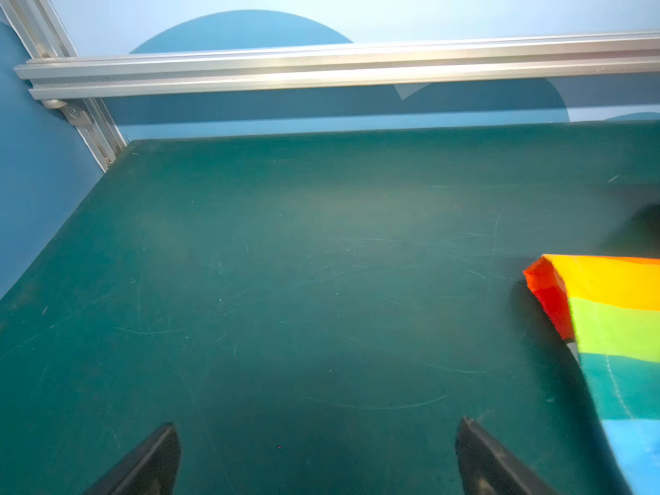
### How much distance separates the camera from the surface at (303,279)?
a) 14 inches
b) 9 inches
b)

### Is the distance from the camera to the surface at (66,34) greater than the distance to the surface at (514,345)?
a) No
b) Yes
b)

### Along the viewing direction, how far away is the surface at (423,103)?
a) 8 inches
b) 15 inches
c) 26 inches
b)

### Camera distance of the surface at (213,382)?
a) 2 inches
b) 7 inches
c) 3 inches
b)

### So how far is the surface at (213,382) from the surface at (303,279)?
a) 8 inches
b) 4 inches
b)

